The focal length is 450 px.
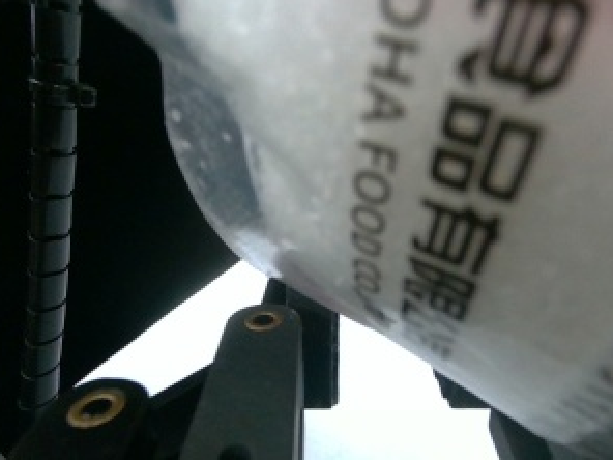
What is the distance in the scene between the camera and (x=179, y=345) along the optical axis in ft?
1.270

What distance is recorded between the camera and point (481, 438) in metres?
0.220

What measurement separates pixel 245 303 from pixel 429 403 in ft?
0.620

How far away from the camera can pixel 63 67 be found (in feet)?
0.514

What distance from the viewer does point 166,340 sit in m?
0.398

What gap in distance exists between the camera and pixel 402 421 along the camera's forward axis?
0.246 m

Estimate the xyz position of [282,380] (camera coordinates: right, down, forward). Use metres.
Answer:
(-0.003, 0.022, 0.068)

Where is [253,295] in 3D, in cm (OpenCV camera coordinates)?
(-4.5, 5.6, 39.3)

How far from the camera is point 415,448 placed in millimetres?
232

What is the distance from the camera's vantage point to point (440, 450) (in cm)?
22.5

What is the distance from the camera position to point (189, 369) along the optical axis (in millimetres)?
358

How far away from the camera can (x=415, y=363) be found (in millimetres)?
271

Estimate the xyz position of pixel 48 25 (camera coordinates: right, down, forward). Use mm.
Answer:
(-82, -65, 149)
